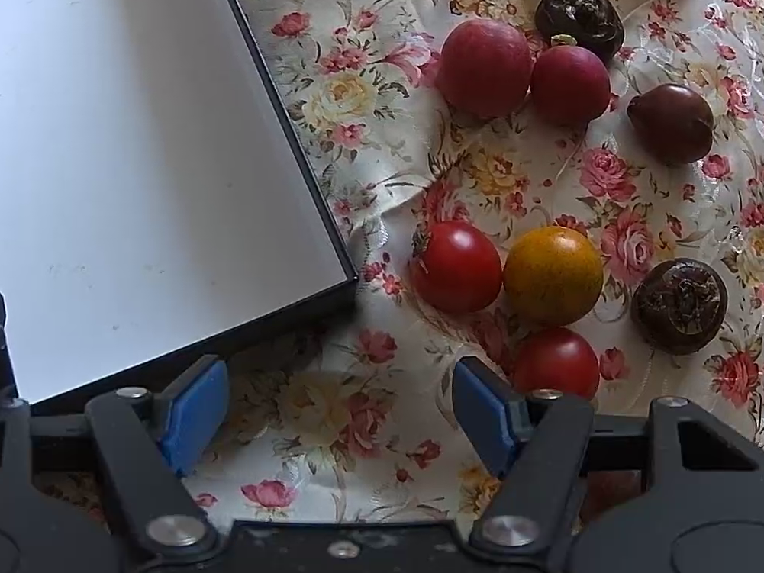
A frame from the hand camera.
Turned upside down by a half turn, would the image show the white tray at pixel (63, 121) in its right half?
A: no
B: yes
B
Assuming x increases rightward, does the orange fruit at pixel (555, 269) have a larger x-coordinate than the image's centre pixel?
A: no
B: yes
B
